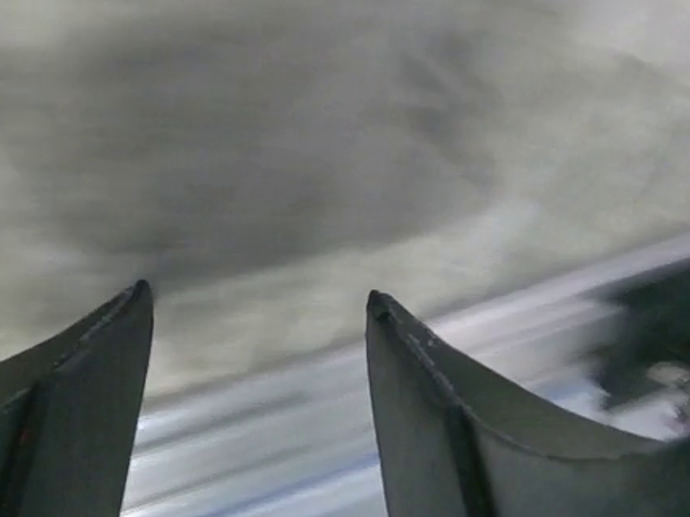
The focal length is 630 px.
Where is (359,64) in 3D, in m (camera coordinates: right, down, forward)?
(0.003, -0.041, 0.131)

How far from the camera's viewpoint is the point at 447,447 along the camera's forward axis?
0.084 m

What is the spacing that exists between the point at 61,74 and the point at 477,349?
0.515ft

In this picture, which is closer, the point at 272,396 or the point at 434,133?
the point at 434,133

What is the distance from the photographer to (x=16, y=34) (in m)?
0.101

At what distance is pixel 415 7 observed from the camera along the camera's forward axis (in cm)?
12.7

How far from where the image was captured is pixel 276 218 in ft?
0.486

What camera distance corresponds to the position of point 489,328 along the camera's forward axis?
21.0 centimetres

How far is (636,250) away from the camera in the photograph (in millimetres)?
214

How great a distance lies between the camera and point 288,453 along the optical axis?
21.5 cm

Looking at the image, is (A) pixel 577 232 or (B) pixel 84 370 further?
(A) pixel 577 232

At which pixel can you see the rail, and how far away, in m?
(256, 464), 0.212 m

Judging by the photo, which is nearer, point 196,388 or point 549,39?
point 549,39

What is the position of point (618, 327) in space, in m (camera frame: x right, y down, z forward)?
(0.099, 0.025, 0.239)

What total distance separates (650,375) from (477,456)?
21.9 centimetres

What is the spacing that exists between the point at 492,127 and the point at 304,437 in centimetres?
11.9

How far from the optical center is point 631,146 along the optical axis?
0.180 meters

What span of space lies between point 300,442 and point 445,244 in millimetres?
86
